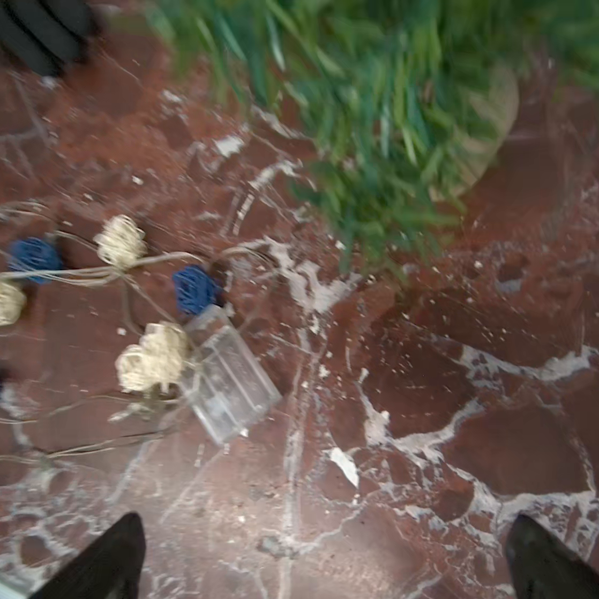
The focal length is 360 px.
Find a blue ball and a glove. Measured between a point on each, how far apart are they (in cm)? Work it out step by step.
Blue ball: at (32, 255), depth ~ 27.9 cm
Glove: at (43, 30), depth ~ 29.6 cm
Gap in the image plane ~ 17.6 cm
Depth gap = 29.6 - 27.9 = 1.7 cm
Straight-line distance = sqrt(gap in the image plane**2 + depth gap**2) = sqrt(17.6**2 + 1.7**2) = 17.7 cm
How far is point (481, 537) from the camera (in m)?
0.23
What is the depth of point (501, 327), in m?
0.25
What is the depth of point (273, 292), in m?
0.27
